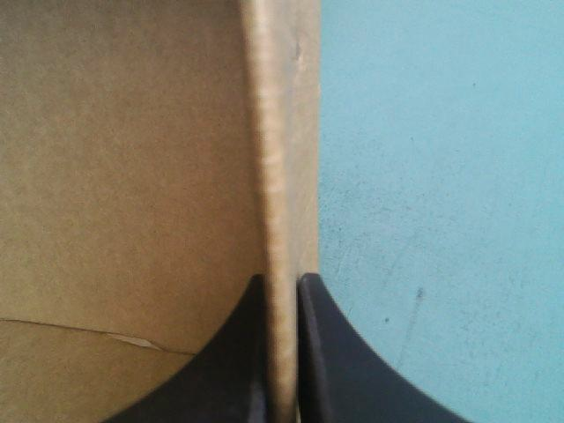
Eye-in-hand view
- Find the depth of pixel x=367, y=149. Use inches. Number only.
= 16.7
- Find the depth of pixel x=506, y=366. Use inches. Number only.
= 14.5
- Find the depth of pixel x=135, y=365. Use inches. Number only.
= 7.7
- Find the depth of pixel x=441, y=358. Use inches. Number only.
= 14.6
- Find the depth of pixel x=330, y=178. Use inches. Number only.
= 16.4
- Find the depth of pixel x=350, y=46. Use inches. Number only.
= 17.9
